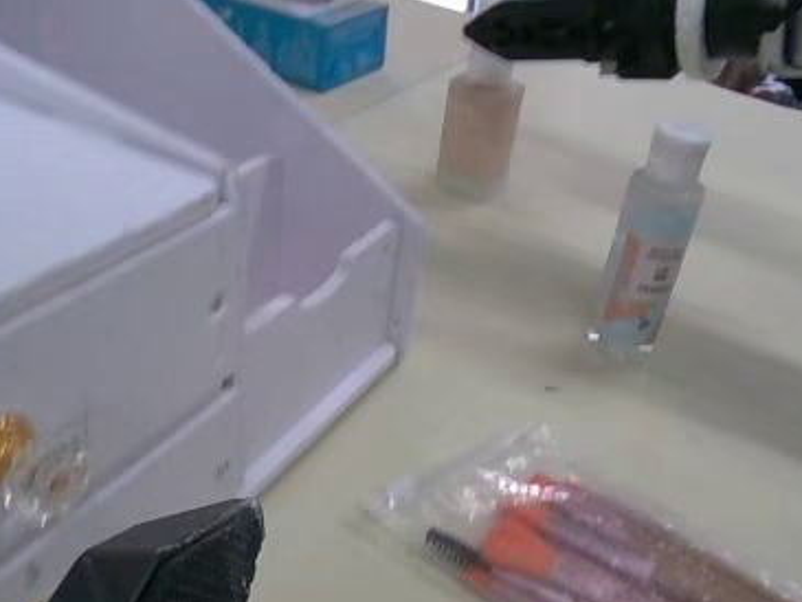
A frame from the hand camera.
If the bottle at column 662, row 203 rolls and bumps the gold knob, does the gold knob get pushed right or left as the camera sees it?
Answer:
left
If a tool sweeps the bottle at column 662, row 203 leftward in the camera image, does the bottle at column 662, row 203 get closer to the gold knob?
Answer:
yes
Is the claim 'the gold knob is nearer the camera than the bottle at column 662, row 203' false?
Answer:
no
Were the photo printed and hung upside down on a wall, which of the gold knob or the bottle at column 662, row 203 would be seen nearer the floor?
Answer:
the bottle
